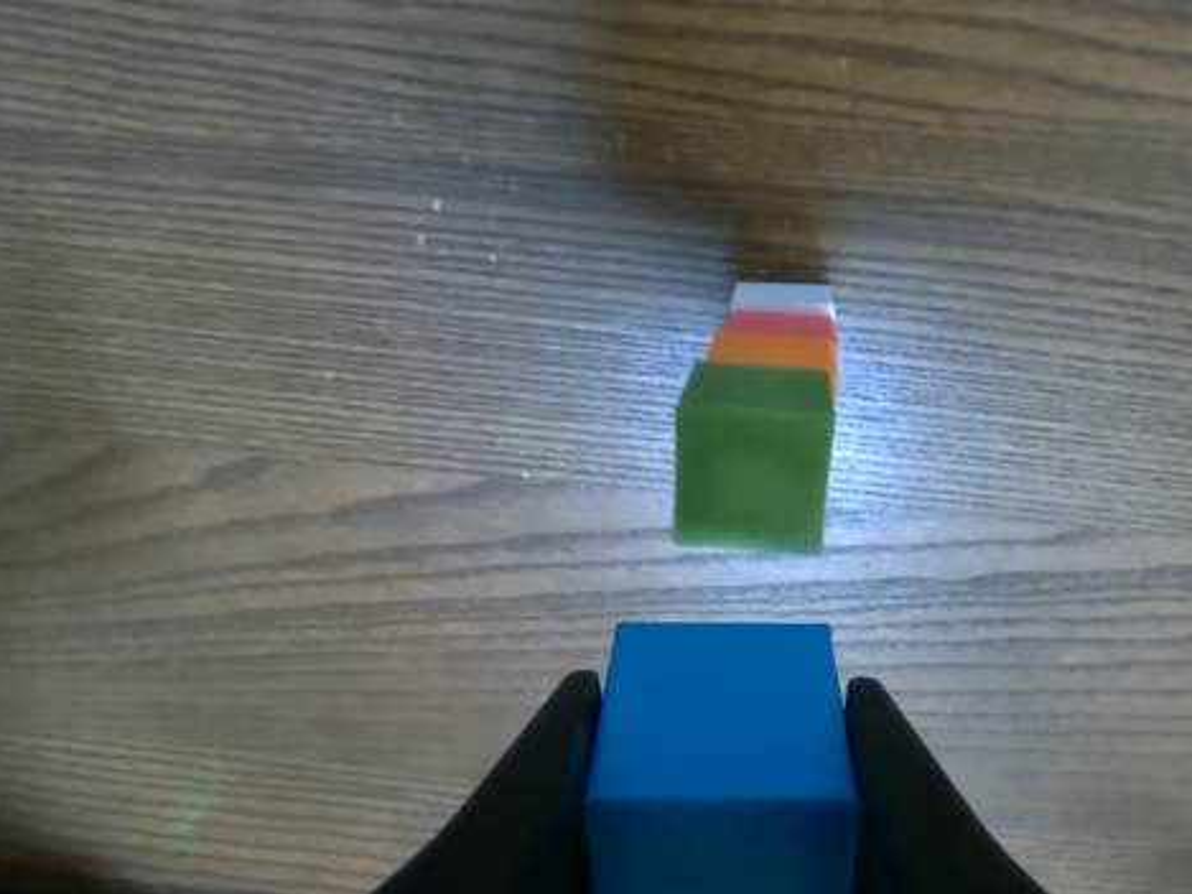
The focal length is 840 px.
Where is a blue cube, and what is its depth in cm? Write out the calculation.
Position in the image: (719, 785)
Opposite edges: (592, 770), (849, 770)
Size in pixels = 849 - 592 = 257 px
Real size ≈ 2.5 cm
Distance from the camera = focal length · real size / size in pixels = 840 · 2.5 / 257 = 8.2 cm
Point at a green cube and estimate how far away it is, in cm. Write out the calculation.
Position in the image: (755, 408)
Opposite edges: (747, 545), (760, 368)
Size in pixels = √((760 - 747)² + (545 - 368)²) = 177 px
Real size ≈ 3.2 cm
Distance from the camera = focal length · real size / size in pixels = 840 · 3.2 / 177 = 15.2 cm
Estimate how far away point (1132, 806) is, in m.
0.29
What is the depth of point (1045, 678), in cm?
26.9
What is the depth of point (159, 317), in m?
0.24
